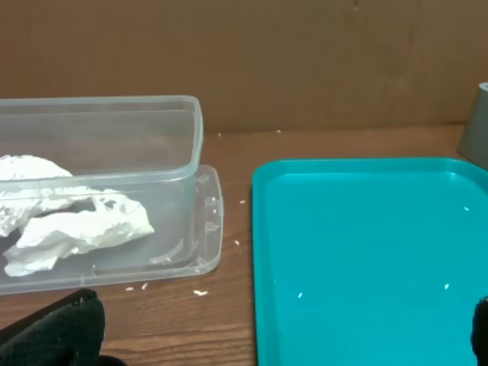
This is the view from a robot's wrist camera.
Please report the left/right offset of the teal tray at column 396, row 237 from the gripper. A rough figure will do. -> Maybe 11 cm right.
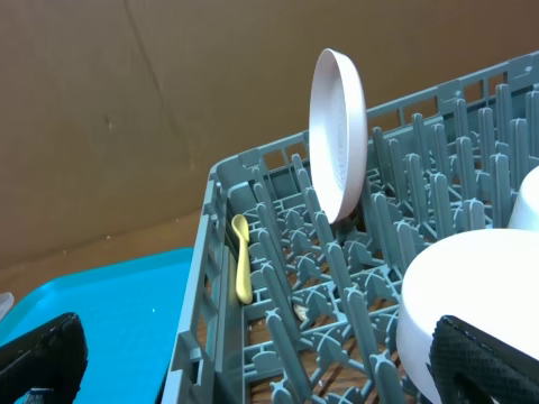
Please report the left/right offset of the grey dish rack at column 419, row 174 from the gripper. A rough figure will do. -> Maybe 16 cm right.
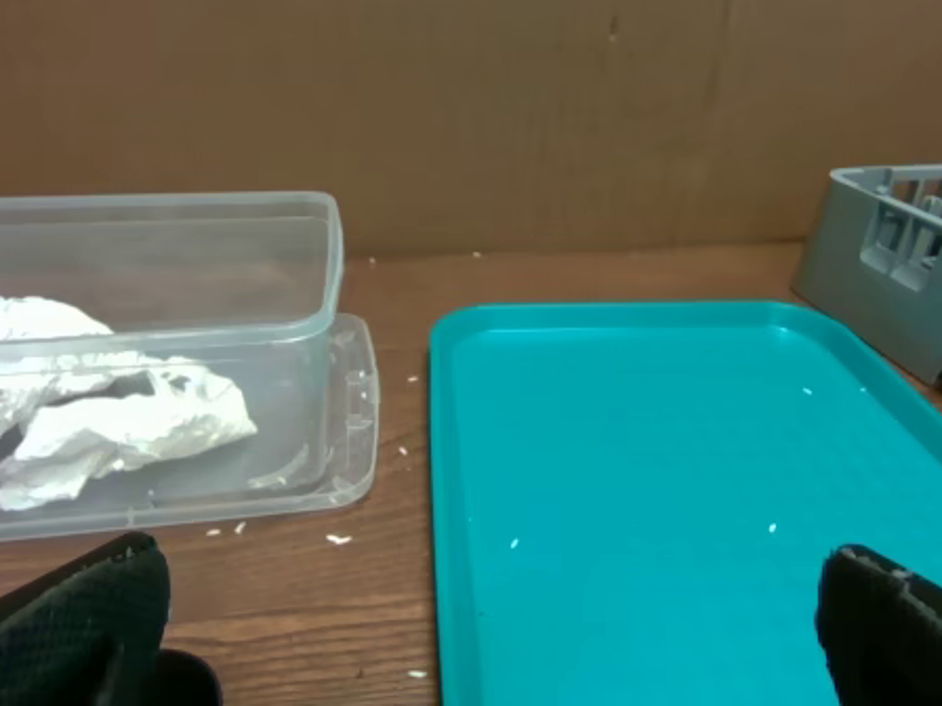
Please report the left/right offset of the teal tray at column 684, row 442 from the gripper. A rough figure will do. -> Maybe 11 cm right.
